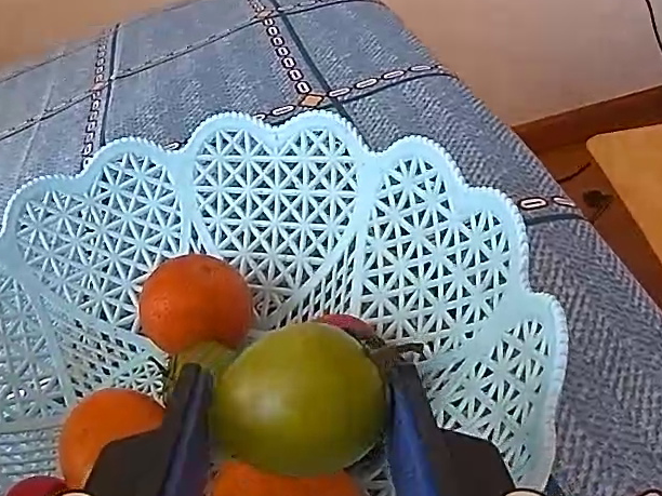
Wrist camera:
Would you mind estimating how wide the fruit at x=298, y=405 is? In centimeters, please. 3.0 centimeters
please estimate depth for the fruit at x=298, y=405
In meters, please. 0.107 meters
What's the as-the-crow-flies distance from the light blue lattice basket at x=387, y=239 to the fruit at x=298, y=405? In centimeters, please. 11.9 centimeters
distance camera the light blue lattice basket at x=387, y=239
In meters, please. 0.219 meters
